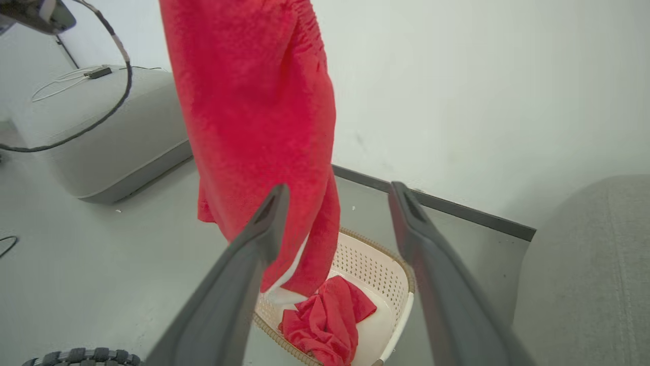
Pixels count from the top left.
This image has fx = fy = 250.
the spot at column 279, row 162 further than 9 cm from cam
Return a boolean.
true
Tell me the distance between the camera and the hanging clothing seen at column 253, row 101. Use cm.
12.9
What distance is there between the spot at column 236, row 176 and the hanging clothing seen at column 253, row 101 (cm)?
4.2
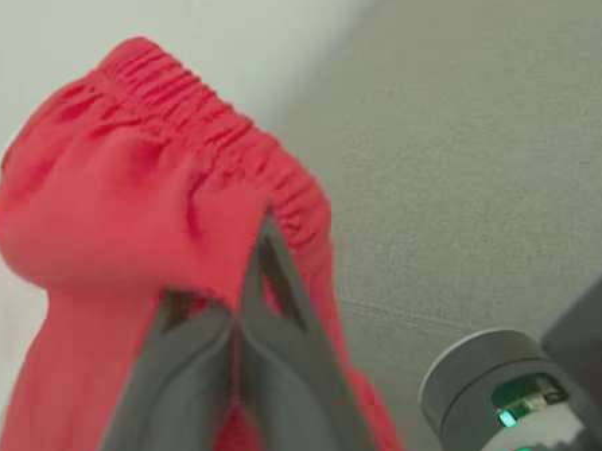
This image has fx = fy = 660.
the grey seat seen at column 595, row 77 further than 30 cm from cam
Return a boolean.
true
Tell me the distance between the camera and the spot at column 7, row 32. Use cm.
56.5
What distance is there between the grey seat seen at column 595, row 77 and the spot at column 278, row 58 (cm)?
44.4
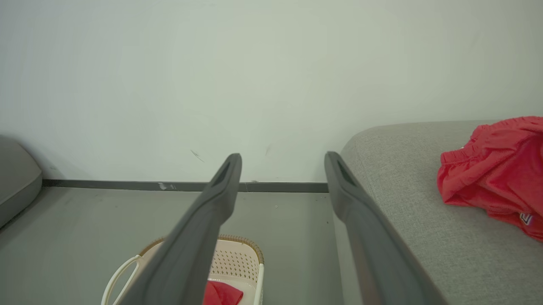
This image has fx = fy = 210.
the spot at column 482, row 198 further than 43 cm from cam
Return a boolean.
false
Tell me the distance between the camera and the garment seen at column 496, row 169. Use cm.
17.8
What distance is there between the garment seen at column 496, row 169 and the spot at column 450, row 278 (cm)?
10.6
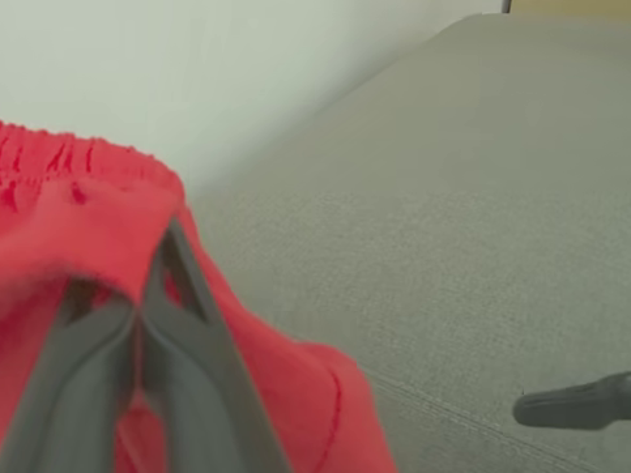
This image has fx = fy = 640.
the grey seat seen at column 553, row 205 further than 130 cm from cam
Return a boolean.
false
Tell me the distance between the camera and the spot at column 542, row 457. Use cm.
46.6
What distance is there between the grey seat seen at column 553, row 205 and the spot at column 406, row 407 (cm)?
25.5
